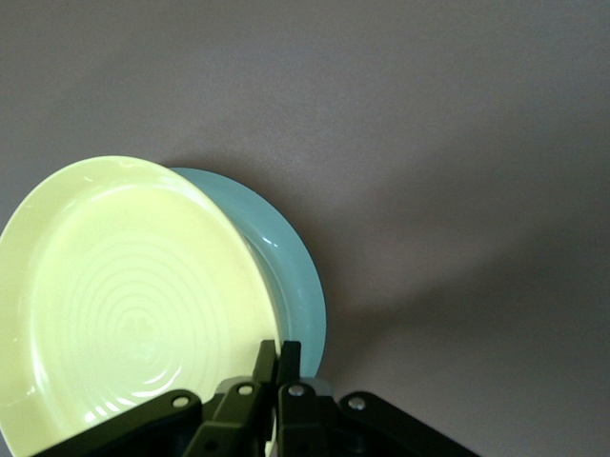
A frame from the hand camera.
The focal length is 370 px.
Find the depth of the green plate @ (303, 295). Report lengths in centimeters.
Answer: 20.7 centimeters
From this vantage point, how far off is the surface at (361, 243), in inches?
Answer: 8.1 inches
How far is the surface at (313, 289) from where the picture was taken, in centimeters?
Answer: 21.1 centimeters
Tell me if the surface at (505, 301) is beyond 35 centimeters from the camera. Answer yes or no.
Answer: no
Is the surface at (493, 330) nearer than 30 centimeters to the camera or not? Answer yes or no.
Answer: yes
